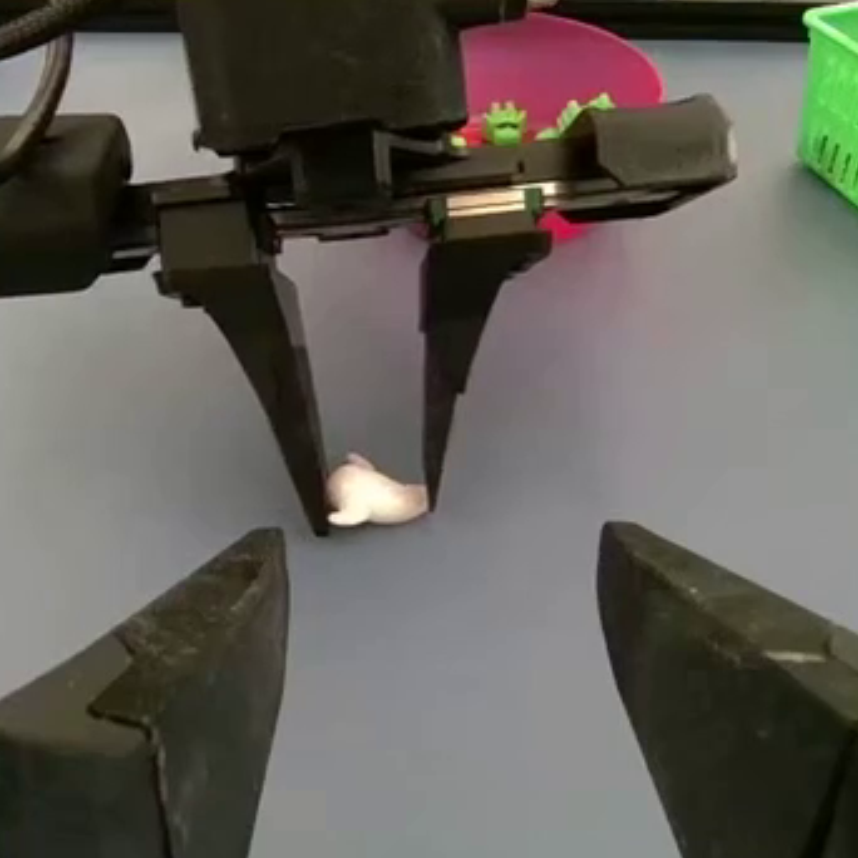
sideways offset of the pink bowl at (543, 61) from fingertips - right: 0.065 m
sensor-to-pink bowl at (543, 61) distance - 0.340 m
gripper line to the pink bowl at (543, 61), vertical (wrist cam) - up: 0.083 m
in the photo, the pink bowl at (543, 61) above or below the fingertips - above
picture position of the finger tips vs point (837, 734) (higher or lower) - higher
